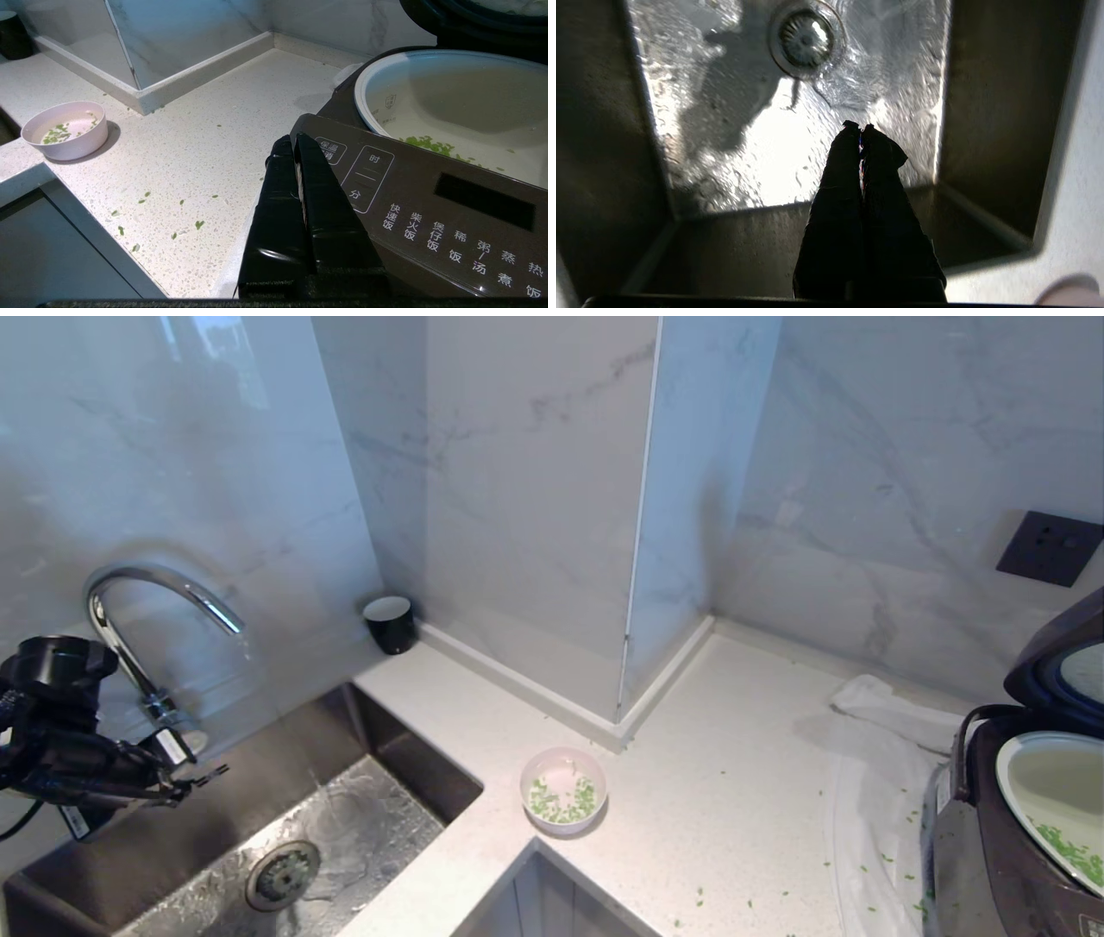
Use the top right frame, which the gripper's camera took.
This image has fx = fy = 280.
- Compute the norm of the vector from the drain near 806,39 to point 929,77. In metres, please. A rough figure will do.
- roughly 0.21 m
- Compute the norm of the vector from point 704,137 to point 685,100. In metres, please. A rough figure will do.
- roughly 0.06 m
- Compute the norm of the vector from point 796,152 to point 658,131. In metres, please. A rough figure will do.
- roughly 0.21 m
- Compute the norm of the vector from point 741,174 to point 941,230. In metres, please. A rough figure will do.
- roughly 0.32 m
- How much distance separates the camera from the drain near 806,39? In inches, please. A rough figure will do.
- roughly 16 in
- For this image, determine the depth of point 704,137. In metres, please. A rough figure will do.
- roughly 0.43 m
